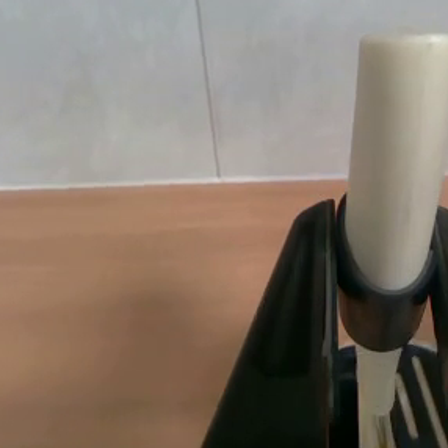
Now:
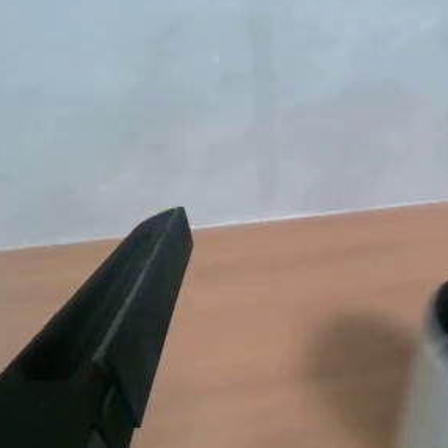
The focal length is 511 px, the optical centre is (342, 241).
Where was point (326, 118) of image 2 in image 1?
[275, 63]
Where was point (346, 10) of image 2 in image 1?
out of view
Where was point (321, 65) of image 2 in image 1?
out of view
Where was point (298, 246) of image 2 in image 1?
[227, 224]
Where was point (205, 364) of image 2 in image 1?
[55, 377]
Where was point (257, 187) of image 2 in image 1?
[194, 143]
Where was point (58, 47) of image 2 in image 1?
out of view
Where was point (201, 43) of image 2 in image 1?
out of view
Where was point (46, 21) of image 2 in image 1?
out of view
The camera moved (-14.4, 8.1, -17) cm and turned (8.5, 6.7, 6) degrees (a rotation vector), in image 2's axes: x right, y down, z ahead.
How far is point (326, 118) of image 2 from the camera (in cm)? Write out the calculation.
Same point in image 1: (275, 63)
Lens distortion: small
Without the rotation = (275, 63) rotated by (-8.5, -6.7, -6) degrees = (203, 152)
Shift in x = 203 - 326 = -123 px
Pixels from centre = 203 - 342 = -139 px
Depth = (focal length × move right - pixels from centre × move ahead) / shift = (511 × (-14.4) - (-139) × (-17)) / (-123) = (-7358.4 - 2363) / (-123) = -9721.4 / (-123) = 79.0 cm
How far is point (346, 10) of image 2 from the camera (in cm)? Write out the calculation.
Same point in image 1: out of view, so can't triangulate
Depth ≈ 70.0 cm
